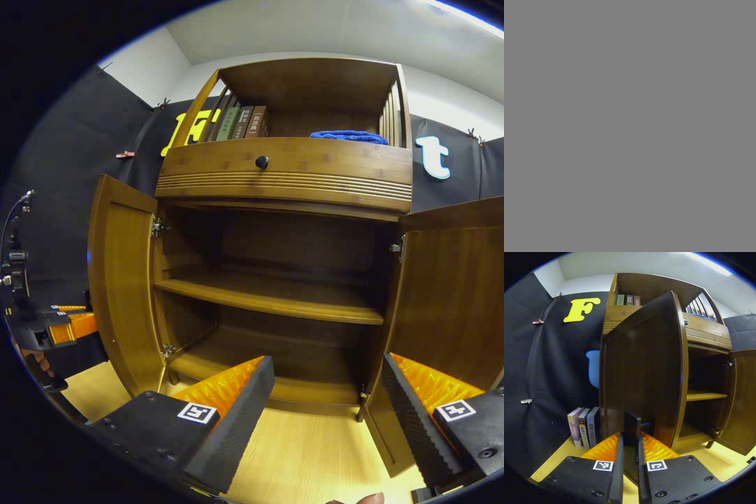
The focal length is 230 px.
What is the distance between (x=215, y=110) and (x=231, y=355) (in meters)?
0.915

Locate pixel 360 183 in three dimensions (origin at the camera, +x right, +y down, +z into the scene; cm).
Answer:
(18.3, -14.3, 34.7)

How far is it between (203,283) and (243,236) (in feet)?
0.999

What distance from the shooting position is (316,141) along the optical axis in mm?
376

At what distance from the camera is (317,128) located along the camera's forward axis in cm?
74.7

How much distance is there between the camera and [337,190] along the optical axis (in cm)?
36.0

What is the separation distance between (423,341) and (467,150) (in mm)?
1308

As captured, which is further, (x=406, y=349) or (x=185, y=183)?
(x=185, y=183)

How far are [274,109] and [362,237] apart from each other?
2.322 feet

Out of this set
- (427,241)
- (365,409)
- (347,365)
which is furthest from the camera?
(347,365)

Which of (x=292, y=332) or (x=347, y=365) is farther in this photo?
(x=292, y=332)

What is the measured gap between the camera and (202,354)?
684 millimetres

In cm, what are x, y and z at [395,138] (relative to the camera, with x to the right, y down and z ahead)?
(36.7, -37.8, 46.1)

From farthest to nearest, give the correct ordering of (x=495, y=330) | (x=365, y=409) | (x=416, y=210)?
(x=416, y=210) > (x=365, y=409) > (x=495, y=330)

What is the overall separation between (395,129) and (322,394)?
0.908 meters

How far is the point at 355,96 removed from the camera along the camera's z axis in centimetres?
57.0

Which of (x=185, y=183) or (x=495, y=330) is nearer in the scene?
(x=495, y=330)

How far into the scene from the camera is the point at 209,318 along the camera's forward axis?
838 mm

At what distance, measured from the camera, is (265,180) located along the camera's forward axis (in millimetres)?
402

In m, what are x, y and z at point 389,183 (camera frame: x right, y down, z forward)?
(0.236, -0.146, 0.329)

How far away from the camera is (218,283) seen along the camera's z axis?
619 millimetres

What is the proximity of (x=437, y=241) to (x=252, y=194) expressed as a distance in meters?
0.324

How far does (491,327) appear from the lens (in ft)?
0.324
